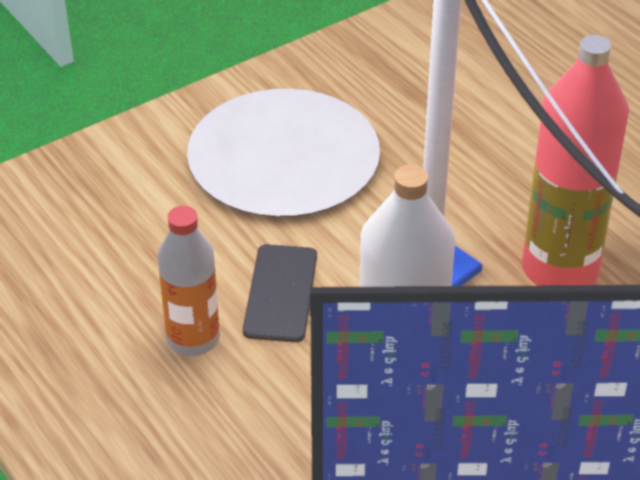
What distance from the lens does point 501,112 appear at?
1.905 metres

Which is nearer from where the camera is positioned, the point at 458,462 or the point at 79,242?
the point at 458,462

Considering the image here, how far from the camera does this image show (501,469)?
1.203m

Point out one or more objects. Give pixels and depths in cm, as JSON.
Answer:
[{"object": "plate", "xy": [283, 152], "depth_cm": 184.5}, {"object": "phone", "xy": [280, 293], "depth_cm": 167.0}]

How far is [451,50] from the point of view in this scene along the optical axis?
4.871 ft

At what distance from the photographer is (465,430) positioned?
116.7cm

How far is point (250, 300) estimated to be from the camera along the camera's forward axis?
1.663 m

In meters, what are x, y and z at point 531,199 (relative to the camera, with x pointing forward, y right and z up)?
(1.636, 0.229, 0.044)

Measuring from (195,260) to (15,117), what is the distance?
1739 millimetres

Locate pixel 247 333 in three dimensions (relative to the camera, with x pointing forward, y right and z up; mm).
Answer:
(1628, -78, -101)

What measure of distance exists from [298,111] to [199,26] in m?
1.551

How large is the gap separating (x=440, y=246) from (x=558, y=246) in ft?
0.946

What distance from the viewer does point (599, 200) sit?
1590 mm

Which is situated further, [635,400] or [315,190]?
[315,190]

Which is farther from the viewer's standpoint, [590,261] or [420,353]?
[590,261]

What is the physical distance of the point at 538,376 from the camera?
3.685ft

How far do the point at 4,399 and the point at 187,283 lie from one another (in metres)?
0.231

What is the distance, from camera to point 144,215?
5.812 ft
